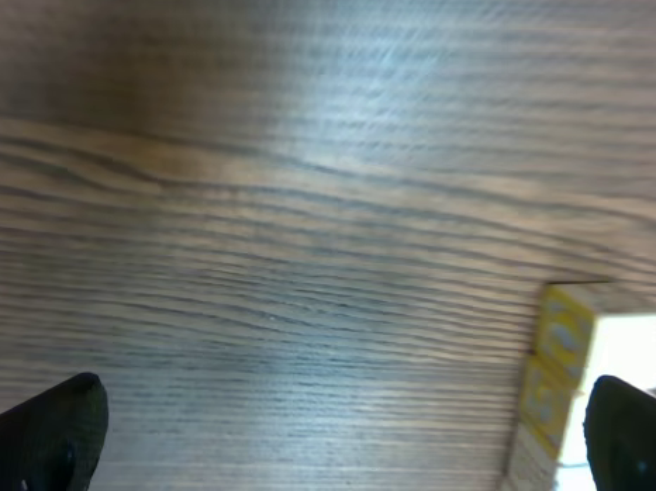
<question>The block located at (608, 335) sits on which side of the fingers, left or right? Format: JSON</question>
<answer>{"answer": "right"}</answer>
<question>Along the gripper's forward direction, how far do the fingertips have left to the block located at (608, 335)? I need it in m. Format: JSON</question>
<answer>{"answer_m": 0.048}</answer>
